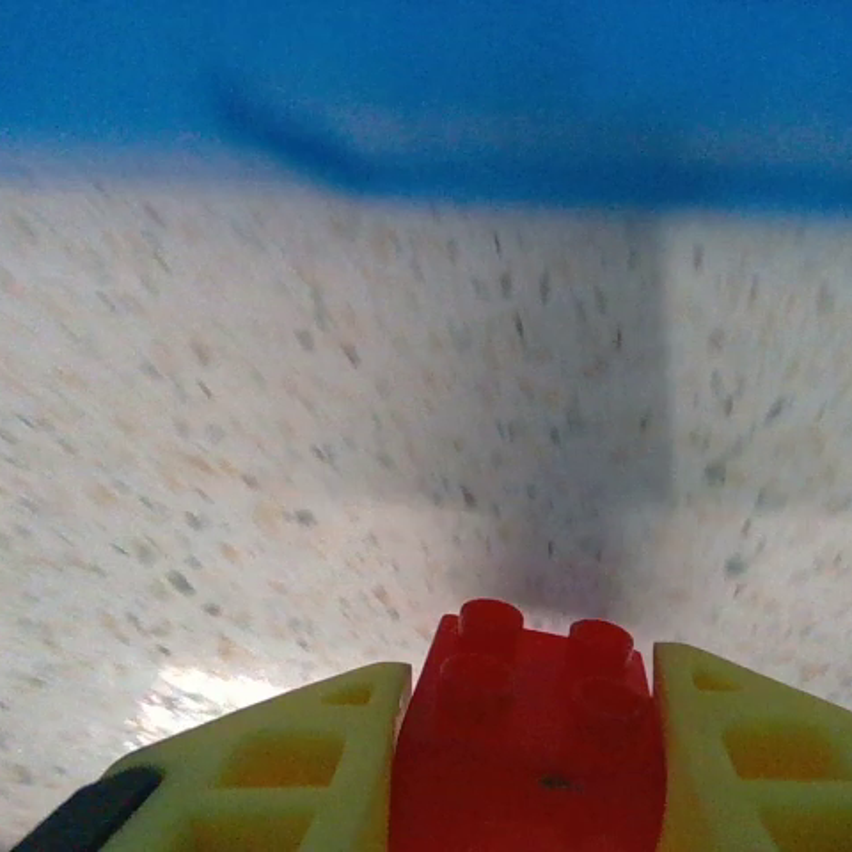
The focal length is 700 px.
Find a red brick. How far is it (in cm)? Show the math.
Pixel: (522, 728)
Opposite edges: (403, 725), (661, 725)
Apparent size = 661 - 403 = 258 px
Physical size ≈ 2.7 cm
Depth = focal length · physical size / apparent size = 700 · 2.7 / 258 = 7.3 cm
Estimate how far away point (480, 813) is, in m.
0.066
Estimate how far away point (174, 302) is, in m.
0.121
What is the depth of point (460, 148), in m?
0.114
